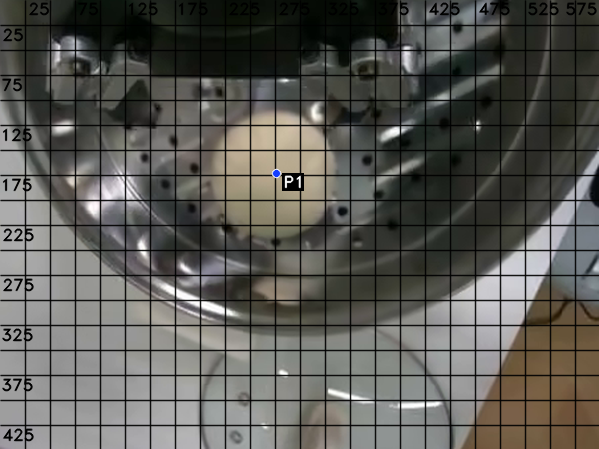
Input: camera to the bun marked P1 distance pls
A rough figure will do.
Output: 243 millimetres
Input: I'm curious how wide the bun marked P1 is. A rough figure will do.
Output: 71 millimetres
